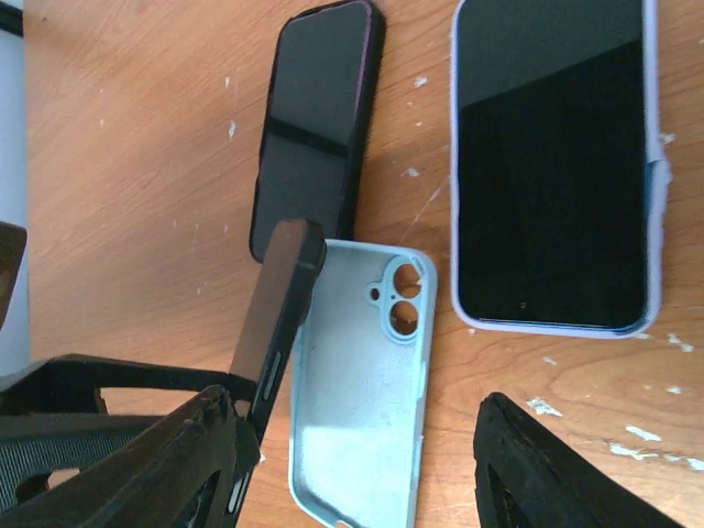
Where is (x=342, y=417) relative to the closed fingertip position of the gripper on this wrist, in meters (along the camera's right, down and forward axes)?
(-0.006, 0.050, 0.134)

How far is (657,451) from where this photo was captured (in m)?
0.152

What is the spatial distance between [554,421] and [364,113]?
0.559ft

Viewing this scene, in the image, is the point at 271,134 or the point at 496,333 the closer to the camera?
the point at 496,333

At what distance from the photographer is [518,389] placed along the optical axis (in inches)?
7.13

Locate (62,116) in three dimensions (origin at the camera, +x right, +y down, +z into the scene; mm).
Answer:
(-343, -173, 504)

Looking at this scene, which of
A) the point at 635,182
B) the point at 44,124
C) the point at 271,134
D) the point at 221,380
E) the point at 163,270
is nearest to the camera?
the point at 635,182

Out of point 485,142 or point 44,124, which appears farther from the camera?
point 44,124

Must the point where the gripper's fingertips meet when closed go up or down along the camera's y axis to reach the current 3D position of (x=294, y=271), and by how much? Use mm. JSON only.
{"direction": "up", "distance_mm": 29}

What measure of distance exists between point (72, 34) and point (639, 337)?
62.5 centimetres

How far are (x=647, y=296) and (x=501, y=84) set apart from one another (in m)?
0.101

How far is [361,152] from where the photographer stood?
229 millimetres

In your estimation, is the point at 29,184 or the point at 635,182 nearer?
the point at 635,182

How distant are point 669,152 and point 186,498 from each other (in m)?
0.183

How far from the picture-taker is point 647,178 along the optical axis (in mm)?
148

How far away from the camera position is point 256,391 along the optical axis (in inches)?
5.69

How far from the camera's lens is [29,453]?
0.349 feet

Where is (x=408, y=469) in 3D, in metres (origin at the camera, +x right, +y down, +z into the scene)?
(0.027, 0.099, 0.204)

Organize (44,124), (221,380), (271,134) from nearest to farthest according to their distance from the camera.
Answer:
(221,380), (271,134), (44,124)

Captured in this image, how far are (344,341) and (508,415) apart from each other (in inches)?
6.02

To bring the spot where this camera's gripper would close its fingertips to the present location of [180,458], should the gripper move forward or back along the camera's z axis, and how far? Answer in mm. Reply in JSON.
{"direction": "back", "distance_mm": 28}

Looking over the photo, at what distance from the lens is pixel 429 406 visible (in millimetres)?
205

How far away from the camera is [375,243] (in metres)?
0.228

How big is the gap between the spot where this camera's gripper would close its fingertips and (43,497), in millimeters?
58

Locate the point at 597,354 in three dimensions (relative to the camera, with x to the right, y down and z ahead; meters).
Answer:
(0.095, 0.036, 0.164)

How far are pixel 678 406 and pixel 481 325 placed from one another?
0.072m

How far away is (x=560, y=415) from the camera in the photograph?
171mm
